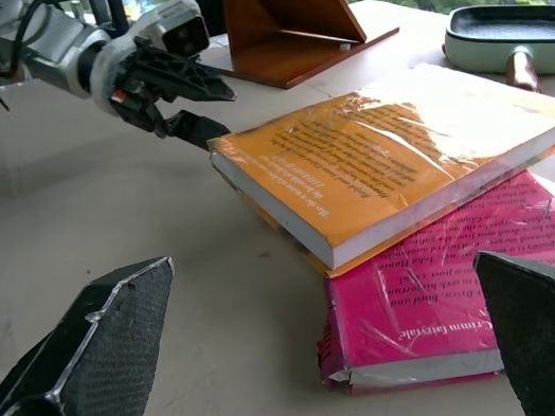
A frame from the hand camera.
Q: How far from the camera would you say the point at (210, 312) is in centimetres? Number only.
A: 25.2
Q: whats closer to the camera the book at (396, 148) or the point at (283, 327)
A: point at (283, 327)
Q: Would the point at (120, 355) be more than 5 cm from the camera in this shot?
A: yes
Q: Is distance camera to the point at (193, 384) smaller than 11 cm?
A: no
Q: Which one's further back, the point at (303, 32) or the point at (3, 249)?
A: point at (303, 32)
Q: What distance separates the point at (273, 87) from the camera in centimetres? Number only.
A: 53.0
